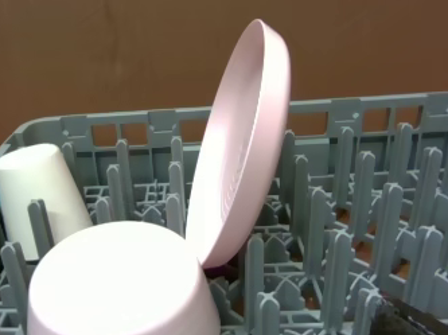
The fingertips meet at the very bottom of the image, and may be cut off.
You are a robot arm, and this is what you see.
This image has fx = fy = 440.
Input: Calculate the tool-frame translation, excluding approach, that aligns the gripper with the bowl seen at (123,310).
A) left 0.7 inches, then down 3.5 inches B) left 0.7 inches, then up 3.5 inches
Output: A) left 0.7 inches, then down 3.5 inches
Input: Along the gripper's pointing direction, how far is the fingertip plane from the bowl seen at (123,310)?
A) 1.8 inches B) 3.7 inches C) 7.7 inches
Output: B) 3.7 inches
